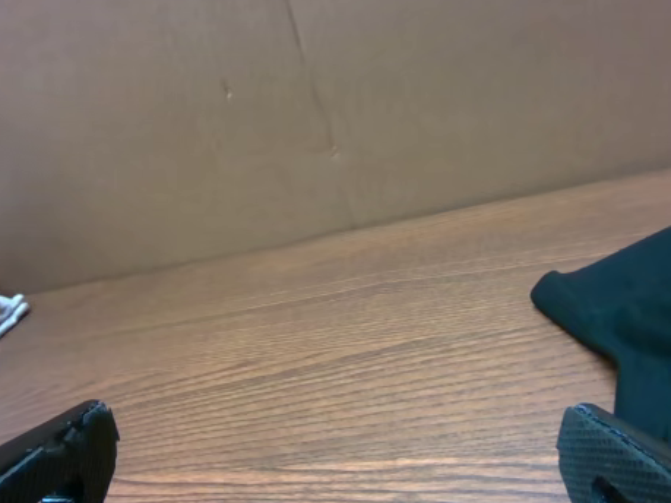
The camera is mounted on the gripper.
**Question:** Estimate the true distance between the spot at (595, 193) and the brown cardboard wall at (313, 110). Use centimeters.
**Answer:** Straight line: 34.3 centimeters.

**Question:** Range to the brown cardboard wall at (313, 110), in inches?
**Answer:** Its depth is about 22.3 inches.

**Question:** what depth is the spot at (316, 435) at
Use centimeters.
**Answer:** About 34.1 centimeters.

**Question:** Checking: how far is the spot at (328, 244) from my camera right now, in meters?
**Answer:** I'd estimate 0.632 meters.

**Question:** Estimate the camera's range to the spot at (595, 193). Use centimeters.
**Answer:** 54.4 centimeters.

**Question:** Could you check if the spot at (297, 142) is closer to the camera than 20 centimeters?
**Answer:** no

